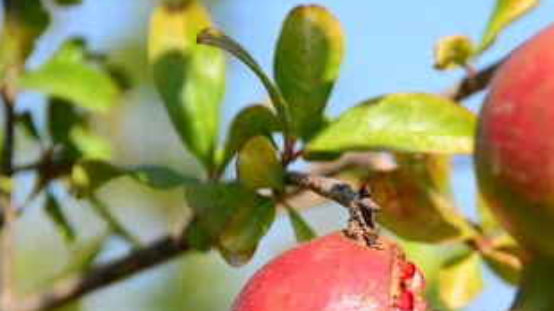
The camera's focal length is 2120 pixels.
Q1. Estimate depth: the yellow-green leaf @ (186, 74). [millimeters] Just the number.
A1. 647

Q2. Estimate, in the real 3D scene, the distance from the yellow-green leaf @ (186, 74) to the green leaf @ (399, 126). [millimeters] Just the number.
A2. 84

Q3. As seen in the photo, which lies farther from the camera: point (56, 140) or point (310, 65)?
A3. point (56, 140)

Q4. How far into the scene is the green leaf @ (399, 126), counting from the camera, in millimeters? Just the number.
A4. 597

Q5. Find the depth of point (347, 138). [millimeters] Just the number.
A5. 597

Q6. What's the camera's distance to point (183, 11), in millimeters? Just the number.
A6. 654

